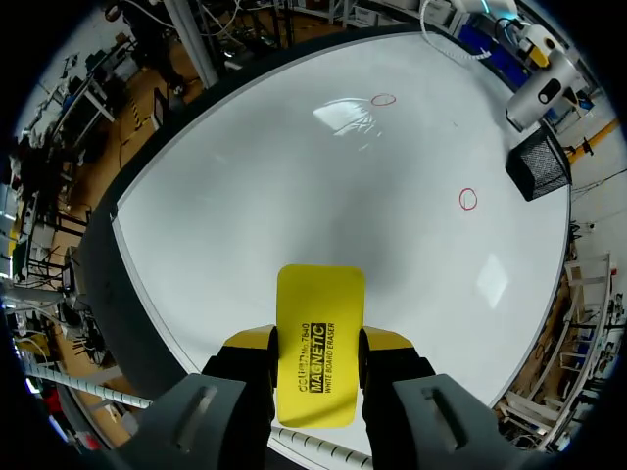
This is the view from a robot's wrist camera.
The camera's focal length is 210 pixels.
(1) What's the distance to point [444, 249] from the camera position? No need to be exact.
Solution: roughly 180 mm
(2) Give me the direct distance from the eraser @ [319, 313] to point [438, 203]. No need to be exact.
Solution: roughly 171 mm
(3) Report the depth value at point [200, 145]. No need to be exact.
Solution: roughly 202 mm
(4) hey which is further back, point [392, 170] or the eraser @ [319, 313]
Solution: point [392, 170]
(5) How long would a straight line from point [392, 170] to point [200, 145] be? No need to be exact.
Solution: roughly 223 mm
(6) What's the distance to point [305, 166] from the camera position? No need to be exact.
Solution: roughly 194 mm
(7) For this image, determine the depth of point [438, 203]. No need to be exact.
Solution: roughly 188 mm
